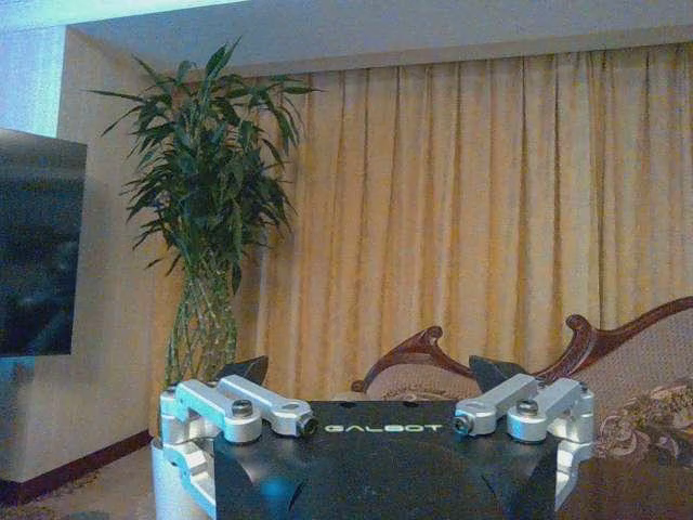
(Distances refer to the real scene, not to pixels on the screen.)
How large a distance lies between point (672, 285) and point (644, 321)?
66.4cm

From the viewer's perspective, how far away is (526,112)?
227.5cm

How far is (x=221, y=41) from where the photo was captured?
7.132 ft

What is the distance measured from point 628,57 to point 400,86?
118.9cm

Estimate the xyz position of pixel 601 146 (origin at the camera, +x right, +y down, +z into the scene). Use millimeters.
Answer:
(1304, -611, 2181)

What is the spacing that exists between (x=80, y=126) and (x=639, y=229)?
2.899m

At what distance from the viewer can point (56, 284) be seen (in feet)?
6.031

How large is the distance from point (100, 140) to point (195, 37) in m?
0.753

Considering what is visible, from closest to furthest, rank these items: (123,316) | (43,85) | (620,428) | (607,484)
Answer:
(607,484)
(620,428)
(43,85)
(123,316)

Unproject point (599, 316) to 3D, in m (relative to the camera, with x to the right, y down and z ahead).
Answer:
(1.263, 0.260, 2.133)

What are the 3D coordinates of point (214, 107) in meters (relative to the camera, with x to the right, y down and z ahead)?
(-0.654, -0.772, 2.082)

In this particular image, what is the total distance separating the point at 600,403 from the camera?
4.571ft

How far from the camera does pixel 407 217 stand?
2394 millimetres

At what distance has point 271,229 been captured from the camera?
2.584 metres

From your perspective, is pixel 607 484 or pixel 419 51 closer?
pixel 607 484

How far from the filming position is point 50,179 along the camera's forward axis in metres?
1.837

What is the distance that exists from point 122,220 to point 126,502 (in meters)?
1.471

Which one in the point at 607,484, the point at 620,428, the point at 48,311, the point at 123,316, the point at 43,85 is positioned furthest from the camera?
the point at 123,316

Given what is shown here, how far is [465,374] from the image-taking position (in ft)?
5.710

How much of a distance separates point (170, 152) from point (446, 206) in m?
1.408

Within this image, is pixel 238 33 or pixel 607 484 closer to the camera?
pixel 607 484

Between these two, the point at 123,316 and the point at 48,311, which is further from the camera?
the point at 123,316

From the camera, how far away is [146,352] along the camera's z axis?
2681 millimetres
